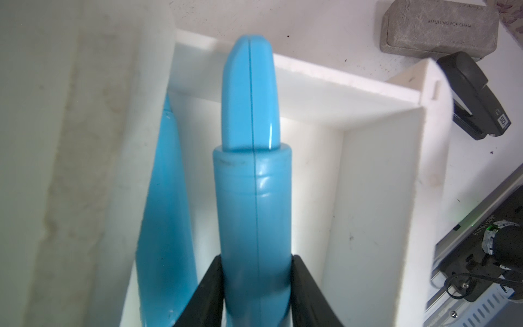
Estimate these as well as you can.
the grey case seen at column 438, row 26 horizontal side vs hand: right
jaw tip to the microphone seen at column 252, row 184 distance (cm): 5.2
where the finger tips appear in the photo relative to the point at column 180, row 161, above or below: below
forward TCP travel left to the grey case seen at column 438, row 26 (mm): 275
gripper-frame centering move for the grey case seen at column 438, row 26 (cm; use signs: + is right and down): [27.6, -13.5]
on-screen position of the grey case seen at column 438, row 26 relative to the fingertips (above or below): above
